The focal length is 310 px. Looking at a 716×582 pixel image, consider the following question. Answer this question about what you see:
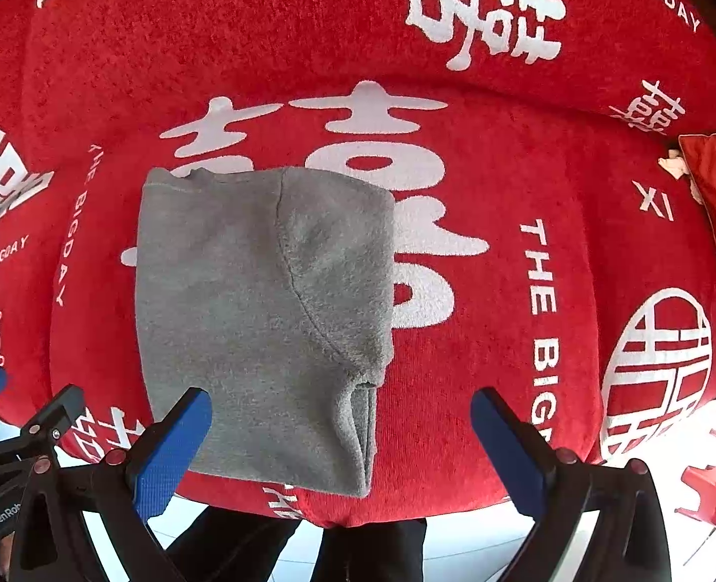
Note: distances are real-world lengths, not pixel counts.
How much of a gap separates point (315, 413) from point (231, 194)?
209 millimetres

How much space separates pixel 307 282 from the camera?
0.766 feet

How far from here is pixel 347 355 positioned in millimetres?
222

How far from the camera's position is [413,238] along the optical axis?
288mm

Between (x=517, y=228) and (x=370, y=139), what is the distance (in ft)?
0.616

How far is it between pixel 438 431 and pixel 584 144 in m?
0.448

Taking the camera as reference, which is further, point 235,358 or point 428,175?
point 428,175

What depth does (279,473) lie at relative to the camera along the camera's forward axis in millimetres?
214

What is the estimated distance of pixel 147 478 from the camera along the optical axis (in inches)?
2.25

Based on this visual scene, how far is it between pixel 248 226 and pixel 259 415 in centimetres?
15.5

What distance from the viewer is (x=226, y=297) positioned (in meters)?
0.229

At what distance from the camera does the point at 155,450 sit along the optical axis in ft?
0.217

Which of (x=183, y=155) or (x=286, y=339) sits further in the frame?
(x=183, y=155)

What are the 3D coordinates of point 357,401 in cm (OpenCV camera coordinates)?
(0.0, 8.4, 22.4)

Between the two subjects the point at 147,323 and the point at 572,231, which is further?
the point at 572,231

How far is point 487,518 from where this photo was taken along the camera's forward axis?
81.8cm

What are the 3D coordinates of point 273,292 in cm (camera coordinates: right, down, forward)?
(-6.5, 0.1, 23.2)

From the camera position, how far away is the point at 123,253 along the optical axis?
301 millimetres

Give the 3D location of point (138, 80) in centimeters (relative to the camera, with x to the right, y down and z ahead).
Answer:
(-26.3, -26.3, 23.7)

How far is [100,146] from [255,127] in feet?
1.027

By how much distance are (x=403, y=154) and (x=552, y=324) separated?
242 millimetres
